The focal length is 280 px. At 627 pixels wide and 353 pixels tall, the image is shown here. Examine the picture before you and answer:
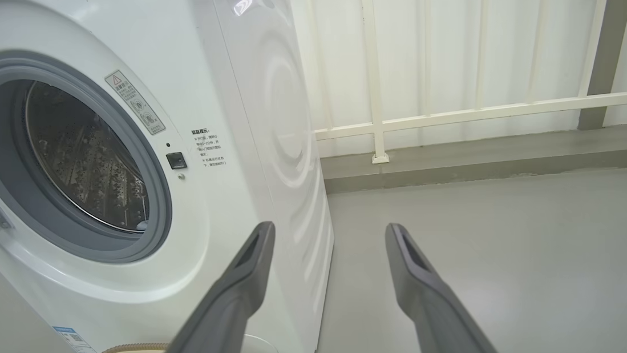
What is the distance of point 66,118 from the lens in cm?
53.7

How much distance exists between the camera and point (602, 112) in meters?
0.97

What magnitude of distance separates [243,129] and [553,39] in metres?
1.11

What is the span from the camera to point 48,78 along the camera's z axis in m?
0.32

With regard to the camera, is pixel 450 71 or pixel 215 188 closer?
pixel 215 188

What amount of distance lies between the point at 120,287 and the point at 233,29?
46.9 cm

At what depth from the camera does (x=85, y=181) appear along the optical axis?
1.840ft

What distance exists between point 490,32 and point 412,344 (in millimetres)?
987

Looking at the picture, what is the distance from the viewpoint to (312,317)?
20.83 inches

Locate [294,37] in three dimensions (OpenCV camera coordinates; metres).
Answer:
(-0.039, -0.286, 0.581)

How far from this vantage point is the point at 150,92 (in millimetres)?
318

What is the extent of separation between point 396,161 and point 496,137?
1.366 feet

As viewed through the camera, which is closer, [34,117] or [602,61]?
[34,117]

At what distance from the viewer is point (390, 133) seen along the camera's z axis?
1.15 metres

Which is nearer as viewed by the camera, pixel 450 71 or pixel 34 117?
pixel 34 117

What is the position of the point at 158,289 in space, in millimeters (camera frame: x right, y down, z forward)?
(-261, 192, 470)

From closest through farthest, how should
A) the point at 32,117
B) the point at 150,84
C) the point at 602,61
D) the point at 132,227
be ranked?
1. the point at 150,84
2. the point at 32,117
3. the point at 132,227
4. the point at 602,61

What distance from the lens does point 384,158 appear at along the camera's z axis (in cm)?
109.6

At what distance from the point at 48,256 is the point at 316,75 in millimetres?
878

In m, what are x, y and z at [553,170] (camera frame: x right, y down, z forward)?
(0.857, -0.022, 0.957)

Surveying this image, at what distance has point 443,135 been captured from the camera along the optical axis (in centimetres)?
112.1

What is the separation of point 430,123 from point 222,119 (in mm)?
894

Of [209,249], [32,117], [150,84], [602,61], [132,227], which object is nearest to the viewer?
[150,84]
